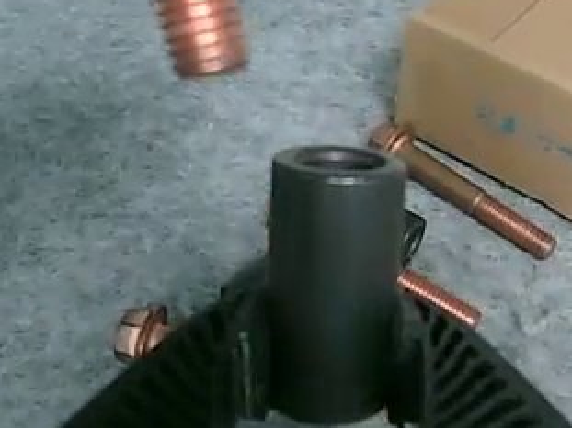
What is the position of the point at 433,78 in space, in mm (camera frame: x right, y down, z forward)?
(51, -47, 282)

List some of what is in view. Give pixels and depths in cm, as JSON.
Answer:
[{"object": "black cylindrical sleeve", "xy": [335, 245], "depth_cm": 11.2}]

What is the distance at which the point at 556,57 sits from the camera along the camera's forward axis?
0.341 meters

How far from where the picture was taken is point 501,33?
0.352 meters

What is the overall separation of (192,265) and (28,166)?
0.075m

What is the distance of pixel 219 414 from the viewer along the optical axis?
0.344 feet

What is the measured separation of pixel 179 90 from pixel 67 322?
0.360ft

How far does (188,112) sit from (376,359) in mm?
214

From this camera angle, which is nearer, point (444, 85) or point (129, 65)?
point (444, 85)

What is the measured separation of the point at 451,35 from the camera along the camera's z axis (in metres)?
0.265

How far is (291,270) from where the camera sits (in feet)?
0.379

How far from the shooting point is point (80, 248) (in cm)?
27.5

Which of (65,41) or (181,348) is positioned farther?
(65,41)

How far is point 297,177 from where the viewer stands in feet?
0.366

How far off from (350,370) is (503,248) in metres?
0.167

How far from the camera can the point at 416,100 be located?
29.4cm

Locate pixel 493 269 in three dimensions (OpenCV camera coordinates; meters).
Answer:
(0.068, 0.018, 0.266)

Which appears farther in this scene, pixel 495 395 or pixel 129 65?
pixel 129 65
